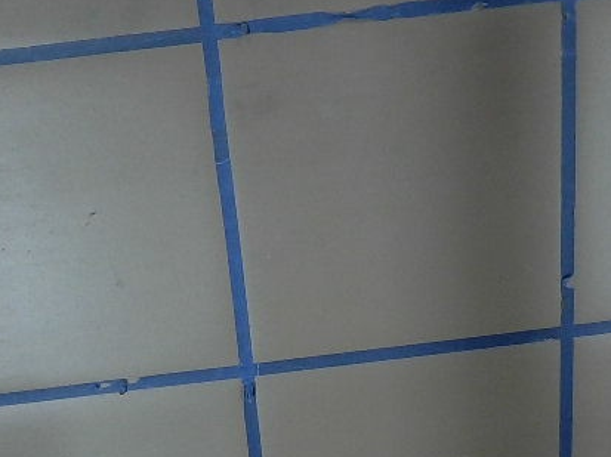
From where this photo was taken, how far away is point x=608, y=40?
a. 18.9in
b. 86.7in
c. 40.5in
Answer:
a.
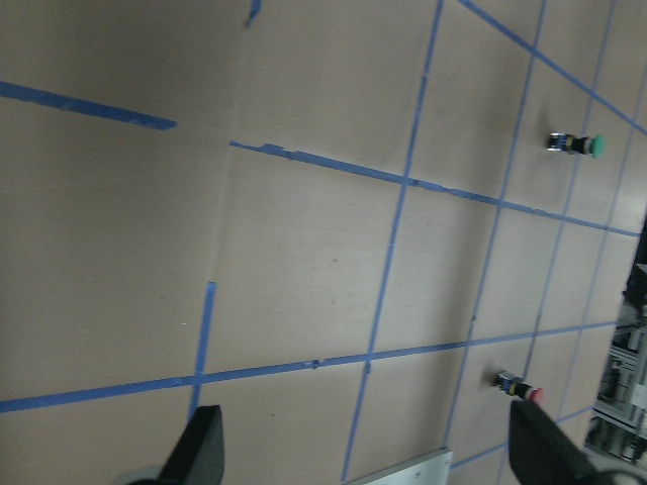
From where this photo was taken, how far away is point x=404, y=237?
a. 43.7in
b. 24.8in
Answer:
b.
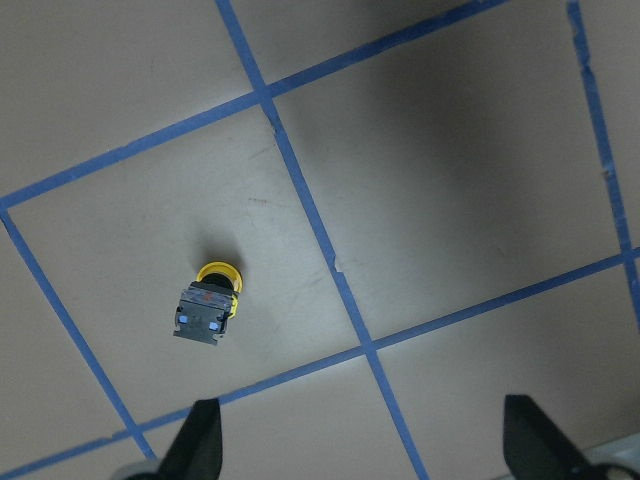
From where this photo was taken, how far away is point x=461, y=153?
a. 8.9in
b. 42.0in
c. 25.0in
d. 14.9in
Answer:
d.
